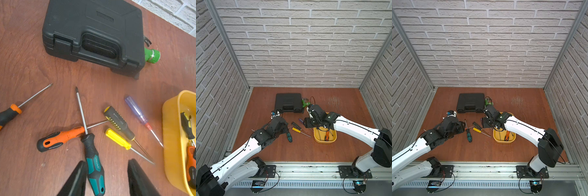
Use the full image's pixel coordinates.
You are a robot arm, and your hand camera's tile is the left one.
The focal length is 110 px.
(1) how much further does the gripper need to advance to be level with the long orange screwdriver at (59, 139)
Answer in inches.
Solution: 3 inches
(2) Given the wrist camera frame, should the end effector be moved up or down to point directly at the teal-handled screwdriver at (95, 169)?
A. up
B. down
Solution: B
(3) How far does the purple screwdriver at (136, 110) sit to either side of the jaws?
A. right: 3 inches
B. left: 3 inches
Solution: A
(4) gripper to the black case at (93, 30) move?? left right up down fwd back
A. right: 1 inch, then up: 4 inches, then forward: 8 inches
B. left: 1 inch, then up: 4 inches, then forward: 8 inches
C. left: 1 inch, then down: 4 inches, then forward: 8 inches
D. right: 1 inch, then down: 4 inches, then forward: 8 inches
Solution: B
